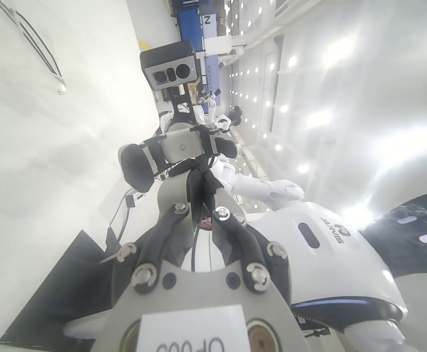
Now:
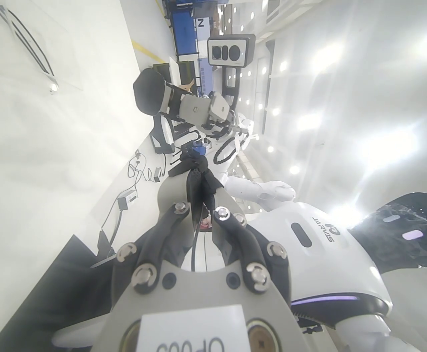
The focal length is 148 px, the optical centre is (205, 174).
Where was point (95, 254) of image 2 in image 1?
[103, 249]
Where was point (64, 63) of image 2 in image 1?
[71, 62]
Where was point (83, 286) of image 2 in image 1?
[92, 281]
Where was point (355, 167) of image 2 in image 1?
[368, 166]
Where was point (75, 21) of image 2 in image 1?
[81, 21]
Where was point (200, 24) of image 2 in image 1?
[206, 21]
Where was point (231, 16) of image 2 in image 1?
[238, 12]
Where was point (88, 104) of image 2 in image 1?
[94, 103]
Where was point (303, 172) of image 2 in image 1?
[312, 171]
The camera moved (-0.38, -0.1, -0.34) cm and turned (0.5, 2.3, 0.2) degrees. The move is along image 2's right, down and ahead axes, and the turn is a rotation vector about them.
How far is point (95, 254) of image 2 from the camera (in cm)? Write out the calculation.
Same point in image 1: (103, 249)
Lens distortion: small
Without the rotation = (103, 249) rotated by (-0.5, -2.3, -0.2) degrees = (94, 253)
Shift in x = 94 - 95 = -1 px, too small to triangulate
Estimated depth ≈ 67.1 cm
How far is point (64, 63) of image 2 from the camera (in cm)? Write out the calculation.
Same point in image 1: (71, 62)
Lens distortion: small
Without the rotation = (71, 62) rotated by (-0.5, -2.3, -0.2) degrees = (60, 60)
Shift in x = 60 - 64 = -4 px, too small to triangulate
Estimated depth ≈ 28.4 cm
